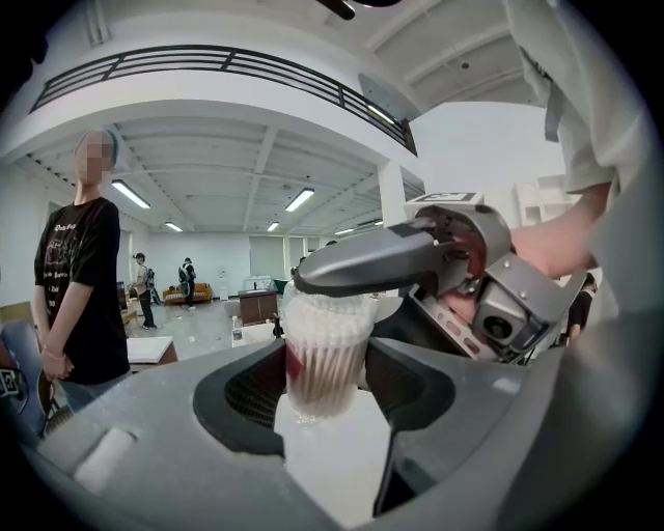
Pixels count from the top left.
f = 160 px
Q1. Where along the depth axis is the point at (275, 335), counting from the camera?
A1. 115 cm

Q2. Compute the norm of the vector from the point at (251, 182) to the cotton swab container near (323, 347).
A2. 329 cm

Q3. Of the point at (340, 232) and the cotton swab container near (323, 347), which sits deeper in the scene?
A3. the point at (340, 232)

